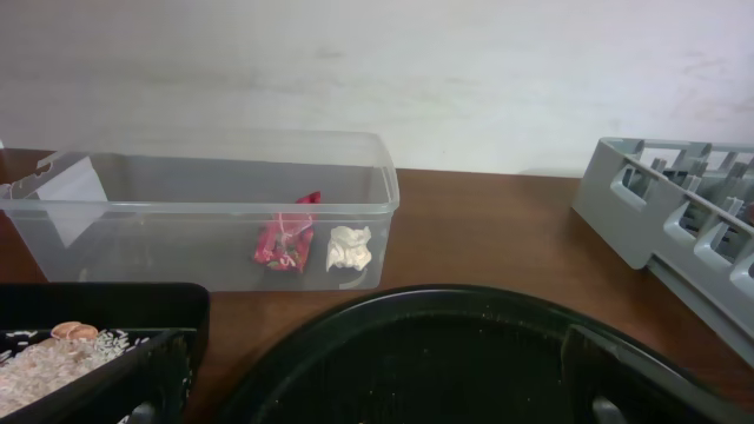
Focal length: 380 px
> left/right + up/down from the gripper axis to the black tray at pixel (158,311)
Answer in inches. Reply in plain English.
Move the gripper 7 inches to the left and 5 inches down.
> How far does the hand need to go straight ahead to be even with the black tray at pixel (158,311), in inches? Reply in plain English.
Close to 6 inches.
